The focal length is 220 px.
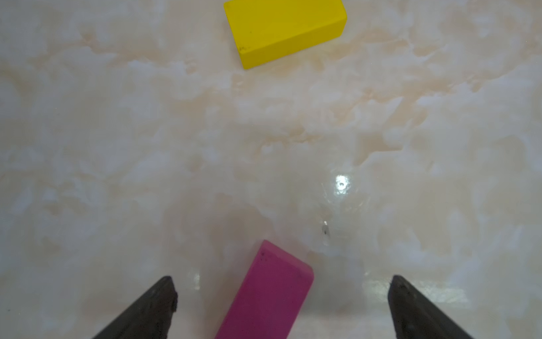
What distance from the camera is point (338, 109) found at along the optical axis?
0.12 metres

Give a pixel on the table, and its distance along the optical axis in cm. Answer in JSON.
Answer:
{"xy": [106, 142], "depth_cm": 12.8}

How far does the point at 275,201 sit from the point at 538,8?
0.19m

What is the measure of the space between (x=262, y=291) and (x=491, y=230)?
4.85 inches

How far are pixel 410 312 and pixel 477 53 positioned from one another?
0.14 metres

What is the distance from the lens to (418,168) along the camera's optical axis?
11.8cm

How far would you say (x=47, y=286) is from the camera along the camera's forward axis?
0.12 metres

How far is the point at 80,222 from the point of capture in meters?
0.12

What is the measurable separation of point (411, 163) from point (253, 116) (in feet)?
0.30

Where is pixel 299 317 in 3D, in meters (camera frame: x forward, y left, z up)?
(0.115, -0.015, -0.071)

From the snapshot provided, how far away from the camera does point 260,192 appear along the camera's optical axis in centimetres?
12.1

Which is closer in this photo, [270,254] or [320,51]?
[270,254]

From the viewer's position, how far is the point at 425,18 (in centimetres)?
12.5

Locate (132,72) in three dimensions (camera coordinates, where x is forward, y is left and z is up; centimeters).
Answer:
(13.1, 7.9, 5.2)

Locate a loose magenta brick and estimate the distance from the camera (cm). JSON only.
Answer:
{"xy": [264, 309], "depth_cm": 10.4}

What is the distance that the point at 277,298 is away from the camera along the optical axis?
0.341ft

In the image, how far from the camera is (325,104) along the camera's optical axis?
124 millimetres
